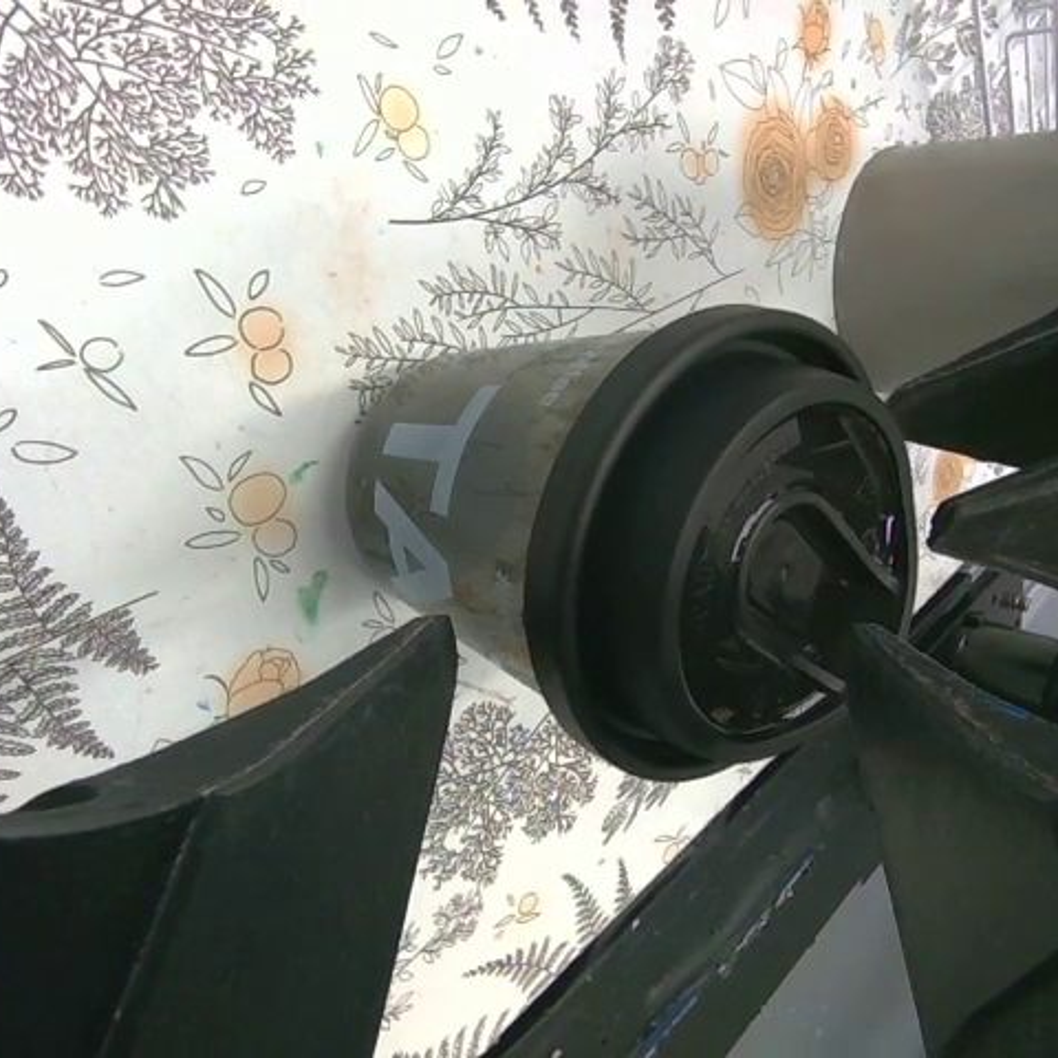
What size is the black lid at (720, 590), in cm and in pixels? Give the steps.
Actual size ≈ 8.1 cm
Endpoints: (720, 309), (720, 765)
Size in the image = 765 - 309 = 456 px
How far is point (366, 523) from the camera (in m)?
0.194
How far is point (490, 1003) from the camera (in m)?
0.275
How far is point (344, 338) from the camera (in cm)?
19.9
